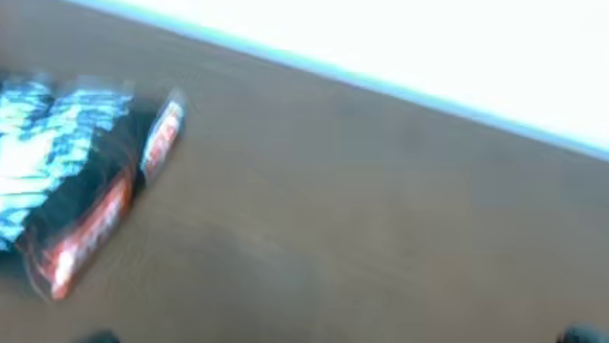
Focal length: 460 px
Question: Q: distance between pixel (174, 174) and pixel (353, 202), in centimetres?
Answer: 15.7 cm

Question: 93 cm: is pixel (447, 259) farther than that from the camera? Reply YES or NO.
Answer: NO

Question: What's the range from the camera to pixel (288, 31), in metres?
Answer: 0.613 m

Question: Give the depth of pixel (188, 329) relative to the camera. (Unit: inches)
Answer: 11.3 in

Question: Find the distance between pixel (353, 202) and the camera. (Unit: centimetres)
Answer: 41.4 cm

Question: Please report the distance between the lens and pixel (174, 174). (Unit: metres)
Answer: 0.394 m

